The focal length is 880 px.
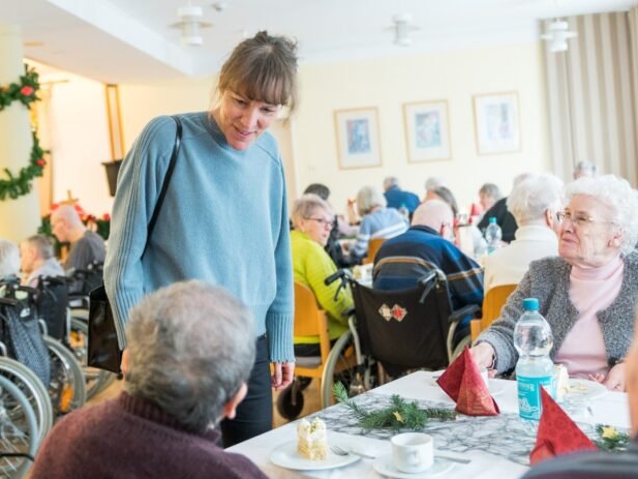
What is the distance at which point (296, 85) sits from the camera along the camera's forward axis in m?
2.10

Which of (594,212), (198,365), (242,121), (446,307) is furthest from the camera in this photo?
(446,307)

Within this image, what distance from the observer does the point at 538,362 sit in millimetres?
2069

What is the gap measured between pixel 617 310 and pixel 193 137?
1332mm

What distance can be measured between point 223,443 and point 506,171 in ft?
33.2

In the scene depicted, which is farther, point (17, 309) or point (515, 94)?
point (515, 94)

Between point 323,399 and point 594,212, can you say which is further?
point 323,399

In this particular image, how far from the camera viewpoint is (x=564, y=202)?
2.88 metres

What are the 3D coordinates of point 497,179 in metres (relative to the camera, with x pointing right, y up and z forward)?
(2.42, 0.81, 11.86)

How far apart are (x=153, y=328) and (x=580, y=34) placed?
37.8 feet

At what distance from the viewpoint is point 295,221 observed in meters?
5.13

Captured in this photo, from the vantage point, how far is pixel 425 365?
3869mm

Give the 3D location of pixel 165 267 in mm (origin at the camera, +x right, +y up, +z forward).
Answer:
(-357, -65, 2052)

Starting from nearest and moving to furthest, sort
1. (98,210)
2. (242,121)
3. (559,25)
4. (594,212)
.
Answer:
1. (242,121)
2. (594,212)
3. (559,25)
4. (98,210)

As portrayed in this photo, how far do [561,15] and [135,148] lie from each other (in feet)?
34.6

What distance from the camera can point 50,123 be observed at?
1273 cm

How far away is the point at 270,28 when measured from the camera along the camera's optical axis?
10491 millimetres

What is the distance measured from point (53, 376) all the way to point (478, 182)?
26.0 feet

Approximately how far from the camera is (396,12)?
1023cm

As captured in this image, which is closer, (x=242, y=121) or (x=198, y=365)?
(x=198, y=365)

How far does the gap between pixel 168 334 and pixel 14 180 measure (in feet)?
21.3

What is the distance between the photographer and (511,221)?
21.6ft

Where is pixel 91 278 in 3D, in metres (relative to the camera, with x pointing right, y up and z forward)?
(-1.57, -0.27, 6.08)
